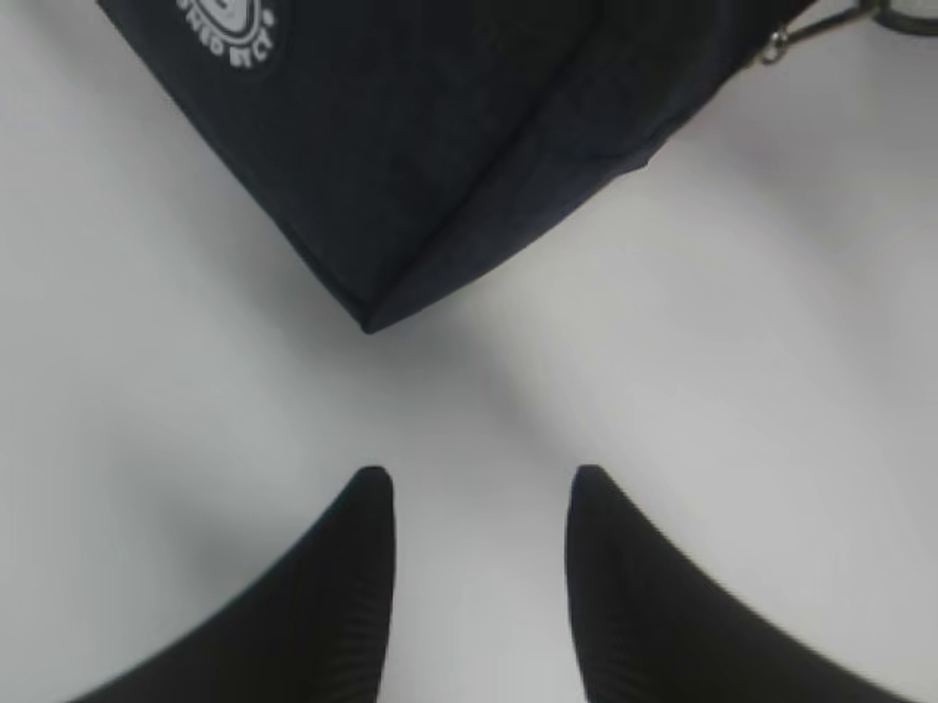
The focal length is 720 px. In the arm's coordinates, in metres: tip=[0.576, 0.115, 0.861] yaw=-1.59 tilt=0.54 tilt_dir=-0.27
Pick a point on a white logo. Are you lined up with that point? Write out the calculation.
White logo: pixel (236, 30)
Where the gripper would land: (430, 484)
Error right in the picture ≈ -0.049 m
Error up in the picture ≈ 0.097 m
Picture right, in the arm's axes = (cos(yaw), sin(yaw)) = (cos(-1.59), sin(-1.59)) = (-0.019, -1.000)
Picture up, in the arm's axes = (-sin(yaw), cos(yaw)) = (1.000, -0.019)
Move = error right × picture right + error up × picture up = -0.049 × (-0.019, -1.000) + 0.097 × (1.000, -0.019) = (0.098, 0.047) m
New position = tip + move = (0.576, 0.115) + (0.098, 0.047) = (0.674, 0.162) m
Distance to move = √(0.098² + 0.047²) = 0.109 m
Lined up (within 0.02 m)? 0.109 ≥ 0.02, so no
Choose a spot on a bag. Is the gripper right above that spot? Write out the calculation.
Bag: pixel (415, 138)
Where the gripper would land: (430, 484)
Error right in the picture ≈ -0.012 m
Error up in the picture ≈ 0.068 m
Picture right, in the arm's axes = (cos(yaw), sin(yaw)) = (cos(-1.59), sin(-1.59)) = (-0.019, -1.000)
Picture up, in the arm's axes = (-sin(yaw), cos(yaw)) = (1.000, -0.019)
Move = error right × picture right + error up × picture up = -0.012 × (-0.019, -1.000) + 0.068 × (1.000, -0.019) = (0.068, 0.011) m
New position = tip + move = (0.576, 0.115) + (0.068, 0.011) = (0.644, 0.126) m
Distance to move = √(0.068² + 0.011²) = 0.069 m
Lined up (within 0.02 m)? 0.069 ≥ 0.02, so no
